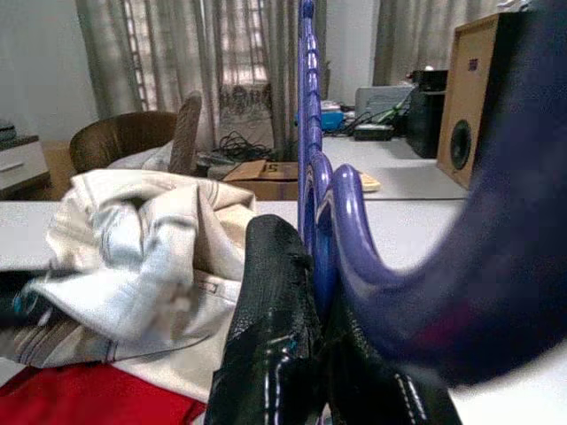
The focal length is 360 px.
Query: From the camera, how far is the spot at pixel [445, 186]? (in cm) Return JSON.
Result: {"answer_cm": 77.8}
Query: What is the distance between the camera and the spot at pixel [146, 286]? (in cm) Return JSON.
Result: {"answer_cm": 25.0}
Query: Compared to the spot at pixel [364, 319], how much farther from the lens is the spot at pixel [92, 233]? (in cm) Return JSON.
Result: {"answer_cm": 22.8}
